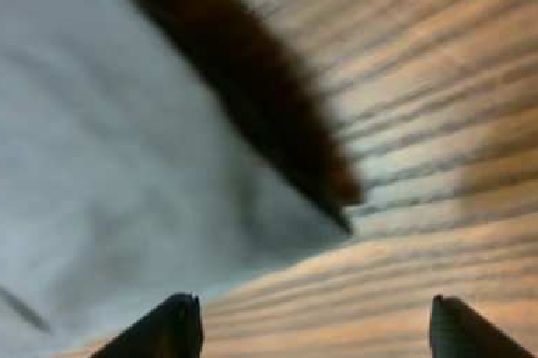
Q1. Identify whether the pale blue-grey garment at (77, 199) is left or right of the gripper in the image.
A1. left

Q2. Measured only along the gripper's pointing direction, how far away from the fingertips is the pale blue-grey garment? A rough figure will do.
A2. 5 cm

